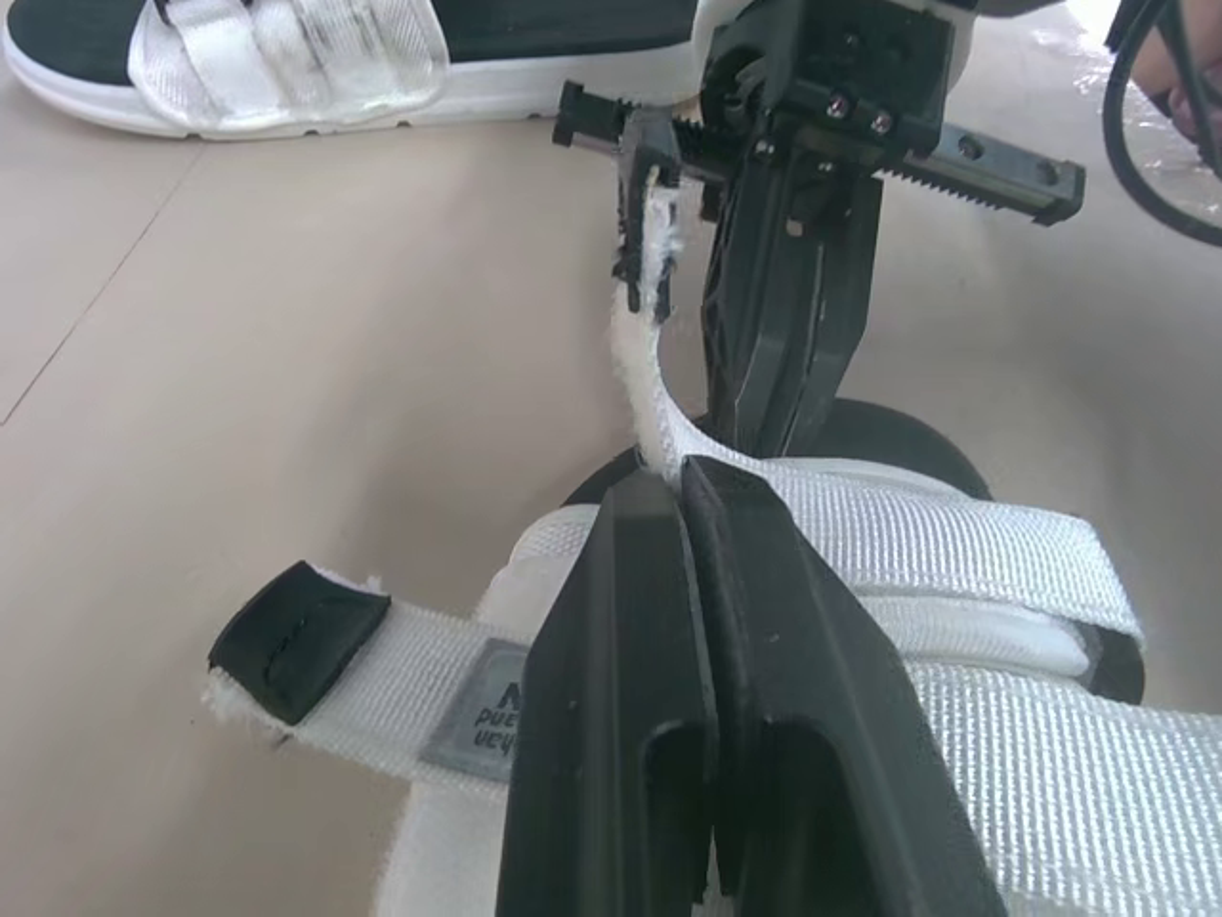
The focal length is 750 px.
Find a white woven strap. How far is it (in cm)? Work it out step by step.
Pixel: (218, 65)
Edges: (128, 65), (447, 65)
Apparent size = 447 − 128 = 319 px
Real size ≈ 10.0 cm
Distance = focal length × real size ÷ apparent size = 750 × 10.0 ÷ 319 = 23.5 cm
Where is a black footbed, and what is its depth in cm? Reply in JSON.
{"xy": [79, 39], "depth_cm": 24.6}
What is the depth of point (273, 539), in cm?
16.2
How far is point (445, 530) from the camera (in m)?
0.166
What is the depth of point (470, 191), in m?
0.252
